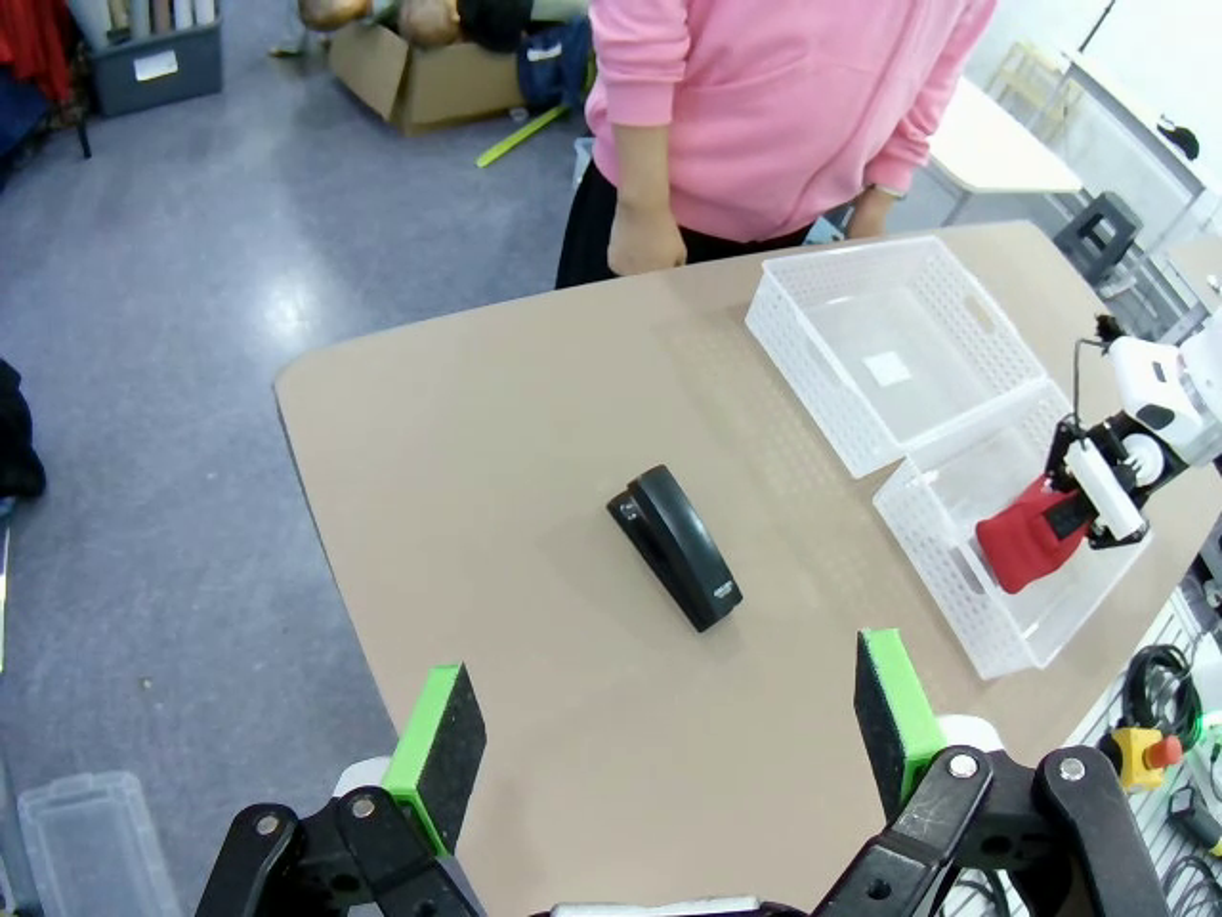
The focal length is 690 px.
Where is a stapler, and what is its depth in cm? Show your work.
Location: (676, 547)
Opposite edges: (632, 482), (729, 613)
Size in the image = √((729 - 632)² + (613 - 482)²) = 163 px
True size ≈ 11.2 cm
Depth = focal length × true size / size in the image = 690 × 11.2 / 163 = 47.4 cm
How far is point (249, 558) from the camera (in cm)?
128.1
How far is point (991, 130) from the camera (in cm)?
124.0
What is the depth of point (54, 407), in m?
1.303
